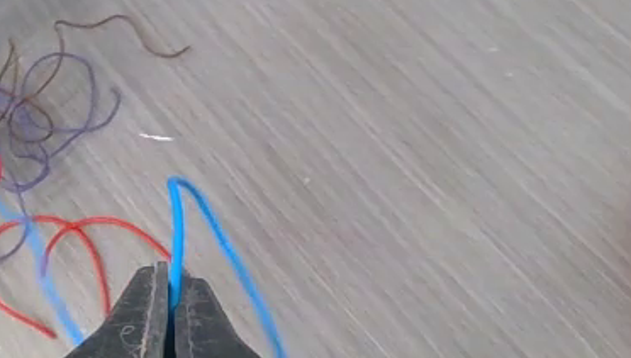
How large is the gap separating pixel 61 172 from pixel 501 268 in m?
0.309

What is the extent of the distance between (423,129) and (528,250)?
4.09 inches

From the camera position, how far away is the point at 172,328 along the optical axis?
108mm

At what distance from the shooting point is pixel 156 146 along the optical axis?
52.3 centimetres

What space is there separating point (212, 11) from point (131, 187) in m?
0.149

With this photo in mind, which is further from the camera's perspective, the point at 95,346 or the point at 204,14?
the point at 204,14

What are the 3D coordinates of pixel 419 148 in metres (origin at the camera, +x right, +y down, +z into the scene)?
(0.068, -0.020, 0.520)

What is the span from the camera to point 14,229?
19.87 inches

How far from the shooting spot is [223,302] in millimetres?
489

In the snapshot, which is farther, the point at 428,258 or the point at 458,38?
the point at 458,38

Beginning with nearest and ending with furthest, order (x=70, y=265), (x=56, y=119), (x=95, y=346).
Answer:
(x=95, y=346) < (x=70, y=265) < (x=56, y=119)

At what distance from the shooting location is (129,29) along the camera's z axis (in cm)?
55.1

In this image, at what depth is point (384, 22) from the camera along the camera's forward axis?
1.798 ft

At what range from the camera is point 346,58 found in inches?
21.26

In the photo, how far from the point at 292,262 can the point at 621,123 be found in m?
0.234

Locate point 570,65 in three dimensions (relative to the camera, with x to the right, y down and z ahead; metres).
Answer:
(0.169, -0.076, 0.536)

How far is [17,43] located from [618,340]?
1.535ft

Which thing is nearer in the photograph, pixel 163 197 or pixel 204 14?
pixel 163 197

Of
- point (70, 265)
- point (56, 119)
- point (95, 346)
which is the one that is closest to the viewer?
point (95, 346)

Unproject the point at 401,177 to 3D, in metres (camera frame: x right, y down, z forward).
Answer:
(0.055, -0.001, 0.514)

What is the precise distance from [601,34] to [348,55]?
0.169 meters

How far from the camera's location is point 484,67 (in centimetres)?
53.6

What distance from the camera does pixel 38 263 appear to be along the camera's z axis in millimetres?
497
